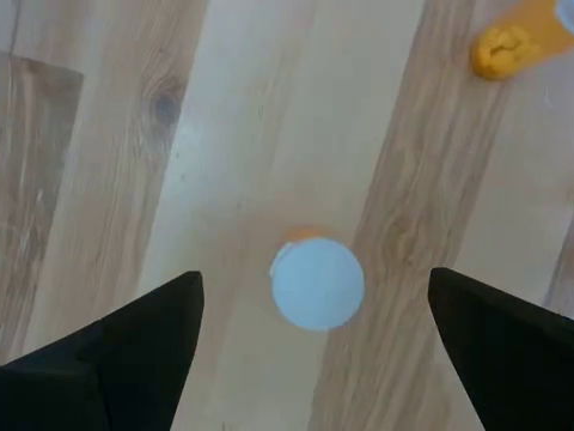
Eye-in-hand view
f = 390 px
Prompt: At what distance from the camera does the spot at pixel 553,392 appear, in inches? Reply in plain English.
Response: The depth is 2.5 in.

Prompt: Who's farther from the camera here, the spot at pixel 523,362 or the spot at pixel 434,186? Reply in plain English.
Response: I think the spot at pixel 434,186.

Prompt: The spot at pixel 188,37 is how far from the camera, in inches? Reply in plain English.
Response: It's roughly 6.5 in from the lens.

Prompt: Estimate depth: the spot at pixel 475,149. In inches, please. Reply in plain English.
Response: The camera is 6.7 in from the spot at pixel 475,149.

Prompt: I need to know if the spot at pixel 128,62 is closer than 4 in to the camera. Yes or no?
Response: no

